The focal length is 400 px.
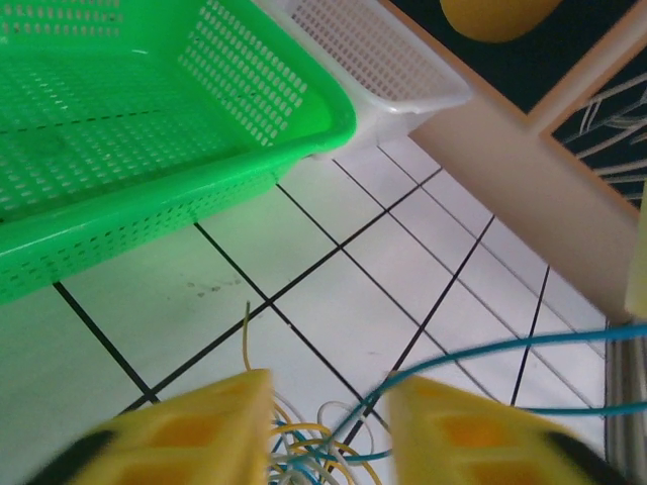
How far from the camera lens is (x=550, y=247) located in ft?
1.964

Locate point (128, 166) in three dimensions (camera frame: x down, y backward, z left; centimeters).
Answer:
(-5.8, -29.3, 14.2)

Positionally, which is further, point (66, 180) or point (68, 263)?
point (66, 180)

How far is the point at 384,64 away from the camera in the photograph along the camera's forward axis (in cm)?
56.3

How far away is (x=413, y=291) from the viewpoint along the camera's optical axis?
1.221ft

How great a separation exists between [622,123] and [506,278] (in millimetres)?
254

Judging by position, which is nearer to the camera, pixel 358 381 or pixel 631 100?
pixel 358 381

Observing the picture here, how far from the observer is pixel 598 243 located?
564 mm

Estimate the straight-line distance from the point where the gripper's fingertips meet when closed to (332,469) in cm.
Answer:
16.8

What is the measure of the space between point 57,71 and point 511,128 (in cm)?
54.8

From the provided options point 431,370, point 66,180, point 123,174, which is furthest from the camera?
point 431,370

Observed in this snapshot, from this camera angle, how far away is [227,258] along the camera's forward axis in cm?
29.2

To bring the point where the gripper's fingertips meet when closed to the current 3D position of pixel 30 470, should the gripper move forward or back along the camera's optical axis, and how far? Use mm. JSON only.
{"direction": "forward", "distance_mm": 77}

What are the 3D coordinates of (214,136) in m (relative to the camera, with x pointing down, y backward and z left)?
(-0.098, -0.363, 0.097)

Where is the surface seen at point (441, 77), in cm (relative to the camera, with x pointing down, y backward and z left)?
(-22.2, -52.8, -15.9)

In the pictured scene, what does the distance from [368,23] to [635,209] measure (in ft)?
1.449

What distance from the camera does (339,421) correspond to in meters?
0.253

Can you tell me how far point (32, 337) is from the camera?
20.1 centimetres

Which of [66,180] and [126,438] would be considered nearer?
[126,438]

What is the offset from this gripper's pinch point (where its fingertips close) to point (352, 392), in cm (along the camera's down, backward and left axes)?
(6.7, -17.9, -2.0)

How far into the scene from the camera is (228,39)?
358mm

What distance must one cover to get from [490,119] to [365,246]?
0.342 meters

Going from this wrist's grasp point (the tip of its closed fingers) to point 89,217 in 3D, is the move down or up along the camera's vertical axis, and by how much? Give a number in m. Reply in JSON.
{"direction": "up", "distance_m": 0.044}

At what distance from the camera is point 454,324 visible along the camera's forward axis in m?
0.370

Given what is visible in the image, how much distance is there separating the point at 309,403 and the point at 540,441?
8.17 inches

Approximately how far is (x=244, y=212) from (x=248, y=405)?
26.6 centimetres

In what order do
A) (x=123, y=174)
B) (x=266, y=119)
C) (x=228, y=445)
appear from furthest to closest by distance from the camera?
(x=266, y=119) > (x=123, y=174) > (x=228, y=445)
